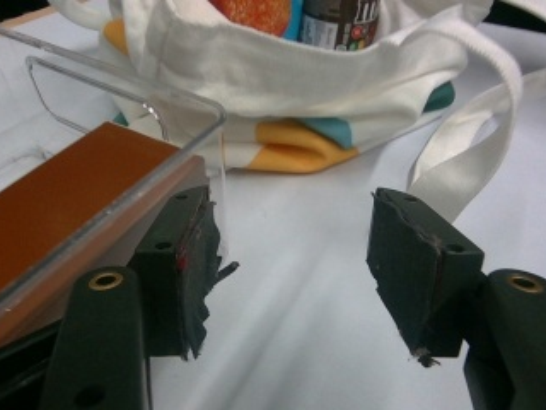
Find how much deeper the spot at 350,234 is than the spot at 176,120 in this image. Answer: Around 50 millimeters deeper.
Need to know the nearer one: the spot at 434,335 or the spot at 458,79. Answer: The spot at 434,335 is closest.
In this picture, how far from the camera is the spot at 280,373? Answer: Depth: 144 millimeters.
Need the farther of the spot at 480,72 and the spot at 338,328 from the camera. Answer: The spot at 480,72 is deeper.
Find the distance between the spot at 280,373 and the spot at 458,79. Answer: 292 millimeters or so.
